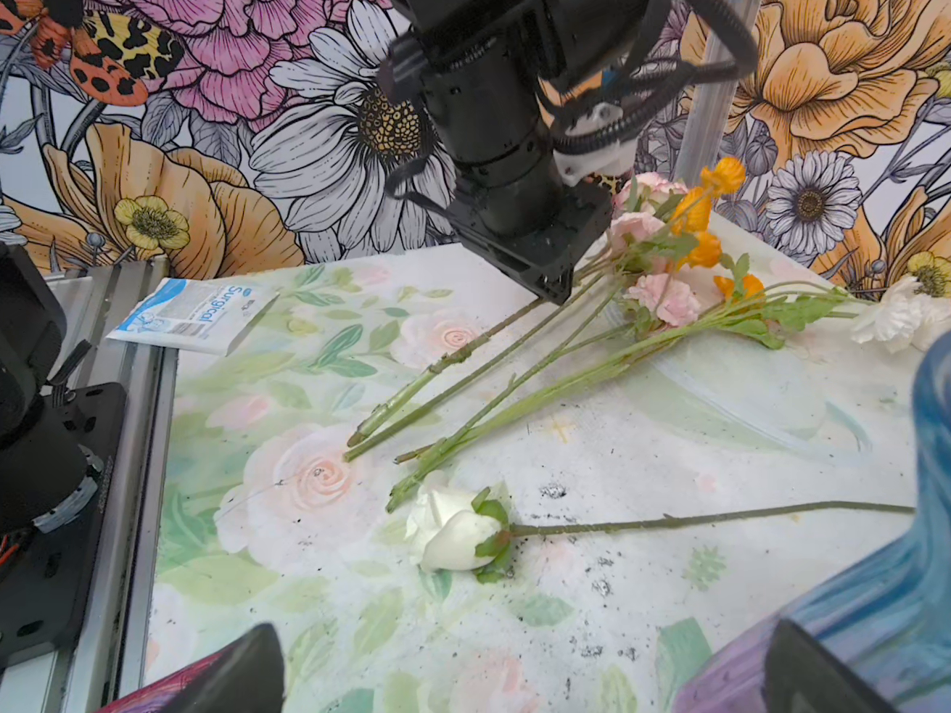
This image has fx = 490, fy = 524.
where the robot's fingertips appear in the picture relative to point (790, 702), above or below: above
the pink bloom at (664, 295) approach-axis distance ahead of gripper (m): 0.392
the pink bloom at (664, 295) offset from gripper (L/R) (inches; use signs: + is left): -5.6
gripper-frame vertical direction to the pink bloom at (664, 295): down
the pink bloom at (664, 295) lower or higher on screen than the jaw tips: higher
